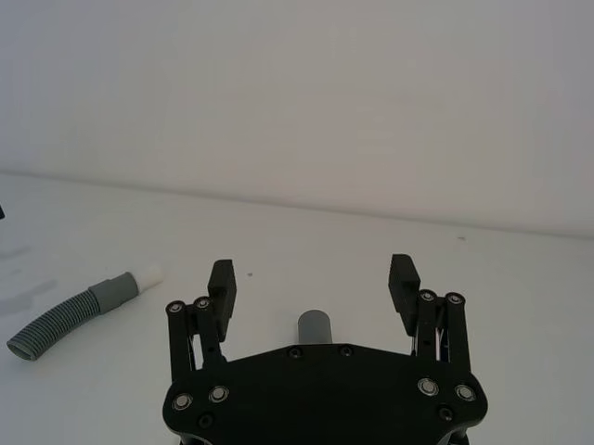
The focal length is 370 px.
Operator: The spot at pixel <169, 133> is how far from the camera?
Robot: Approximately 48.6cm.
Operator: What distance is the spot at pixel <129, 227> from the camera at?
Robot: 43.9cm, roughly.
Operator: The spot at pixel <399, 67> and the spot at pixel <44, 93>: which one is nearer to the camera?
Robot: It's the spot at pixel <399, 67>.
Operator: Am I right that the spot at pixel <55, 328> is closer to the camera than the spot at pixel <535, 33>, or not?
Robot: Yes.
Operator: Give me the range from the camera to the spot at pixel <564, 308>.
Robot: Roughly 34.6cm from the viewpoint.
